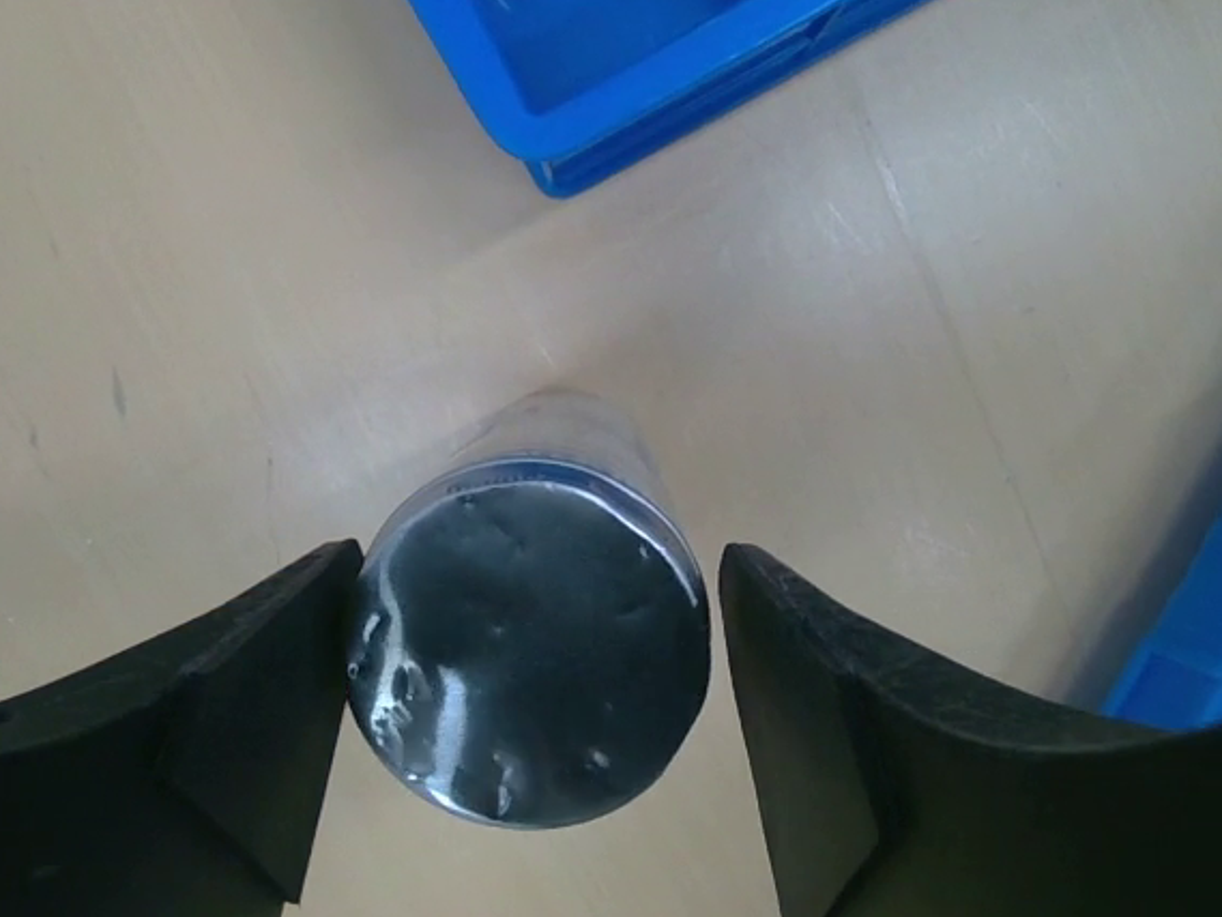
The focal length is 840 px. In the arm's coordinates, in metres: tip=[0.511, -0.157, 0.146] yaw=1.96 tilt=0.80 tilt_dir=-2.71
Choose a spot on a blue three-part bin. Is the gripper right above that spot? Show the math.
Blue three-part bin: at (591, 50)
Spot straight below the gripper: (542, 556)
Error right in the picture ≈ 0.007 m
Error up in the picture ≈ 0.132 m
Picture right, in the arm's axes = (cos(yaw), sin(yaw)) = (cos(1.96), sin(1.96)) = (-0.379, 0.925)
Picture up, in the arm's axes = (-sin(yaw), cos(yaw)) = (-0.925, -0.379)
Move = error right × picture right + error up × picture up = 0.007 × (-0.379, 0.925) + 0.132 × (-0.925, -0.379) = (-0.125, -0.044) m
New position = tip + move = (0.511, -0.157) + (-0.125, -0.044) = (0.386, -0.201) m
Length of the move = √((-0.125)² + (-0.044)²) = 0.133 m
Lined up (within 0.02 m)? 0.133 ≥ 0.02, so no
